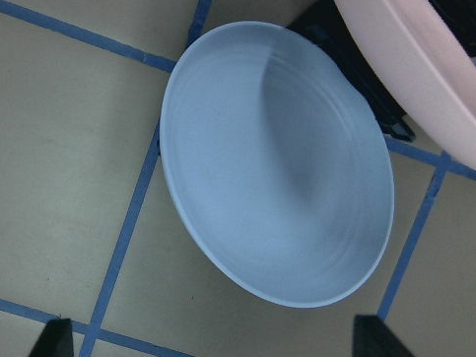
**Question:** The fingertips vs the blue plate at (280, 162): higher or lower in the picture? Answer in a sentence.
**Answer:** The fingertips are lower in the picture.

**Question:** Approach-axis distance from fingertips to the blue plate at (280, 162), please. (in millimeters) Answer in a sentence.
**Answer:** In the gripper's forward direction, the gap from the tips to the blue plate at (280, 162) measures 200 mm.

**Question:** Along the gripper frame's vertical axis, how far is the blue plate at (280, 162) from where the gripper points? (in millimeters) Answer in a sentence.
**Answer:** In the gripper's own frame, the vertical correction needed to align with the blue plate at (280, 162) is 36 mm up.

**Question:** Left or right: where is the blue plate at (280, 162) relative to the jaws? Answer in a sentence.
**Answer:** The side of the gripper that the blue plate at (280, 162) is on is the right.

